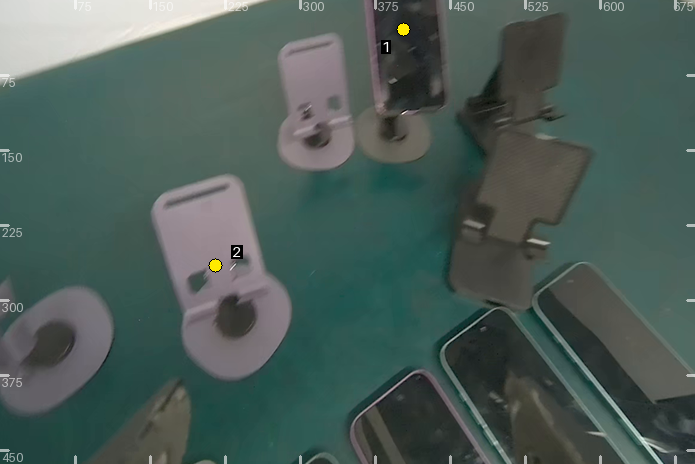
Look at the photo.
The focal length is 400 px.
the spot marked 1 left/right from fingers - Right 2.3 in
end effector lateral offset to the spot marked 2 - Left 3.4 in
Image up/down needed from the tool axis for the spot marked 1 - Up
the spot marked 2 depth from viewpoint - 10.8 in
